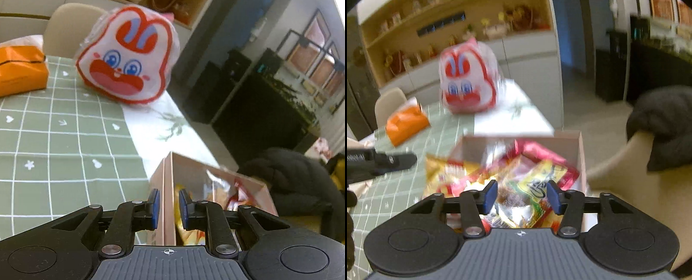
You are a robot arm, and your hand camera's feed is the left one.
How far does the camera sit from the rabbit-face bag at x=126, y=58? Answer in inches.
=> 14.0 inches
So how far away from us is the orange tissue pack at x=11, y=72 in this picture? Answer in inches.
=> 9.6 inches
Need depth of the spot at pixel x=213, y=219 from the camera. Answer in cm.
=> 8.1 centimeters
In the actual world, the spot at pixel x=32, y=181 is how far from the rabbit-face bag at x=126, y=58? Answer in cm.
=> 28.0 centimeters
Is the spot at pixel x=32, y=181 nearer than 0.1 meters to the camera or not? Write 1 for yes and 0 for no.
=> 0
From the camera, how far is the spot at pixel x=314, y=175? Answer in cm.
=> 48.0 centimeters
